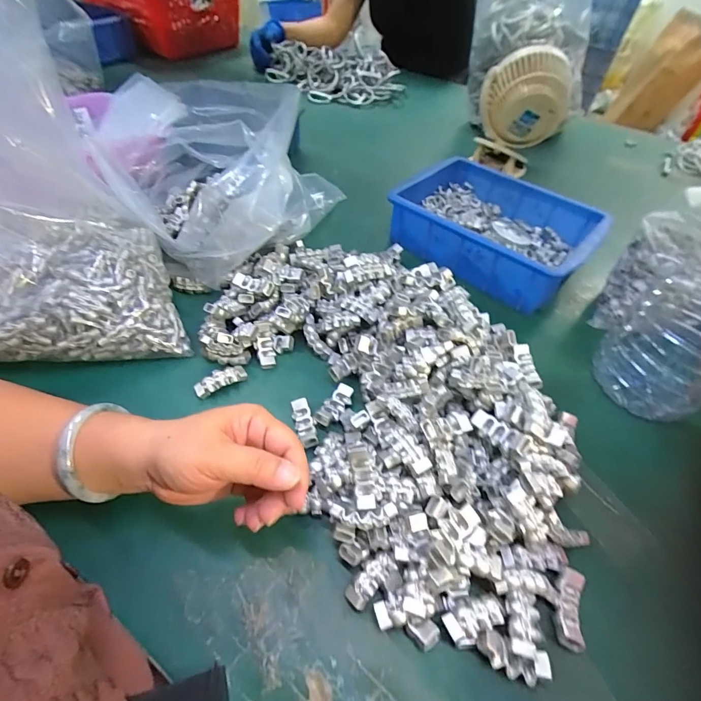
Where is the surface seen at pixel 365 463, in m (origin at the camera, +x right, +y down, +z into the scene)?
(0.011, 0.084, 0.291)

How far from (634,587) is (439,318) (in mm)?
256

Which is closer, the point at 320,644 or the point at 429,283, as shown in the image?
the point at 320,644

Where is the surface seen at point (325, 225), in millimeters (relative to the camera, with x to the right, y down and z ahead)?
(-40, -197, 617)

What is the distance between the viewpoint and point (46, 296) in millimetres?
349

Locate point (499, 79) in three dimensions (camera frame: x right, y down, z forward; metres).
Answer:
(0.250, -0.456, 0.658)

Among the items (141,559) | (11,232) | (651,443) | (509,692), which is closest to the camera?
(509,692)

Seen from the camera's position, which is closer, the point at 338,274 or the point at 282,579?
the point at 282,579

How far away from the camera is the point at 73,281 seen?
14.06 inches

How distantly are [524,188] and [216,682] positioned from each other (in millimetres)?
632

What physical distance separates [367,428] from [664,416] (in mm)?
296

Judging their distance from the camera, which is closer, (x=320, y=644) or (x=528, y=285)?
(x=320, y=644)

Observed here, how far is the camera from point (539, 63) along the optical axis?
63.8 centimetres

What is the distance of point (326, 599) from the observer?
27.3 centimetres

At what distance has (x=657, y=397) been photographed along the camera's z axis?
1.279ft

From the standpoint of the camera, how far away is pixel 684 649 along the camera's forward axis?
10.75 inches

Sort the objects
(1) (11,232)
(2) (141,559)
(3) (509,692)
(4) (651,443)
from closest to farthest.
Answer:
(3) (509,692)
(2) (141,559)
(1) (11,232)
(4) (651,443)

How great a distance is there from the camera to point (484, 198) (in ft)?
1.976

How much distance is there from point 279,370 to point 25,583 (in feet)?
0.813

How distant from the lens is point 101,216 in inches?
16.23

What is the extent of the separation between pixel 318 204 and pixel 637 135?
2.539ft

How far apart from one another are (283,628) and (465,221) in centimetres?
49.0

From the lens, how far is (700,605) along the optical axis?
0.948 ft
